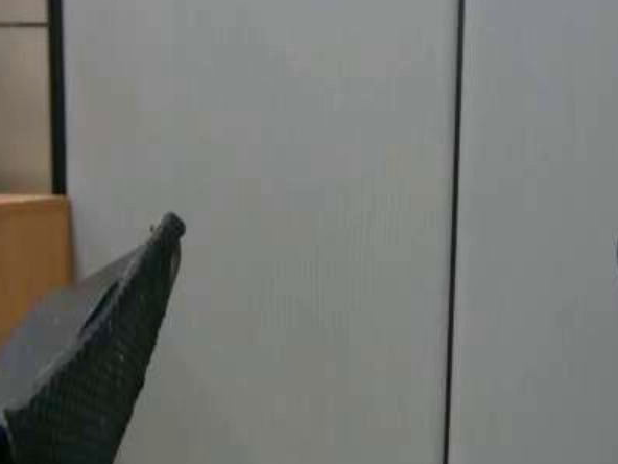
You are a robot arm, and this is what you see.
A string stretched from the point at (269,56) to the point at (302,304) would measure 25.3cm.
The actual distance between the point at (25,224) and the point at (533,397) is close to 67.9cm.
A string stretched from the point at (2,221) to the point at (317,134) would measure 38.8cm.
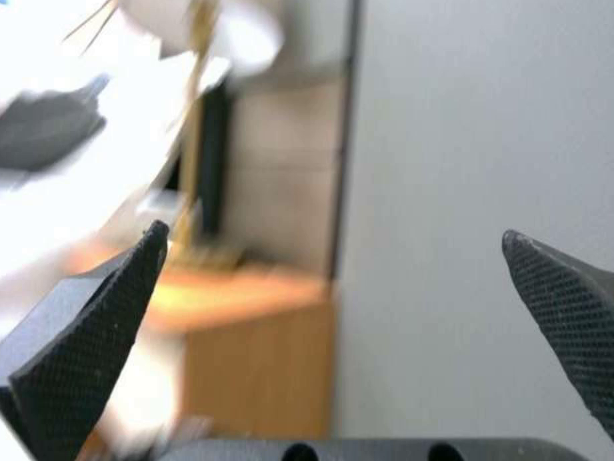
A string stretched from the point at (389,47) to the point at (251,64) would measure 34.8cm.
The actual distance between the point at (349,251) and the point at (483,211) is close to 22.5cm.
A string stretched from the point at (481,239) to the point at (452,155) would measure 9.8cm.
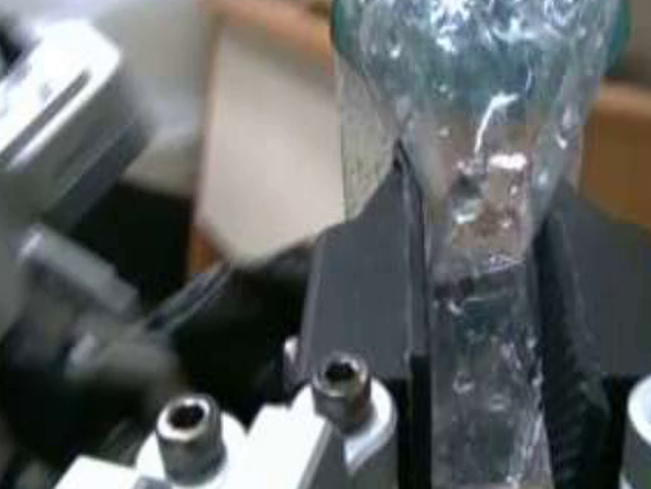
A string stretched from the point at (372,39) to the point at (175,215) would measure 65.2cm.
The actual distance between the point at (184,26) and the point at (227,48) is close to 4.0cm.
A string stretched from the point at (173,59) to the point at (273,48) would measure 13.4cm.
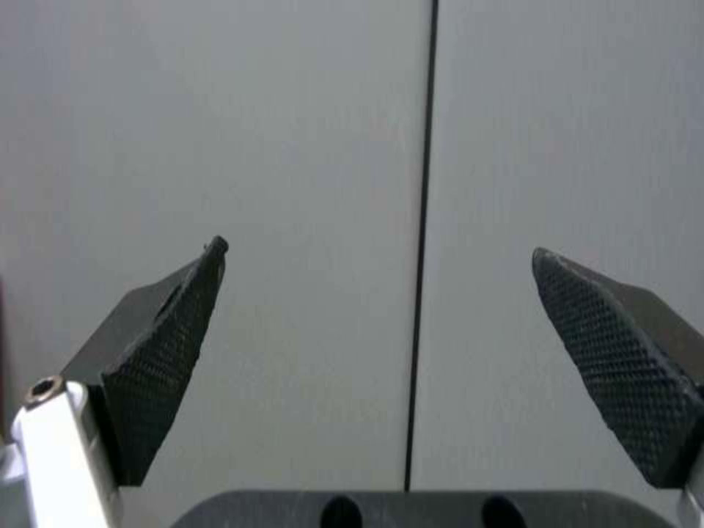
A string stretched from the point at (254,159) to the point at (347,52) would measure 13.7cm.
The actual distance between the point at (528,171) and the point at (215,196) is close to 35.0cm.
A string stretched from the point at (529,70) to the point at (402,306) would measure 23.1cm.
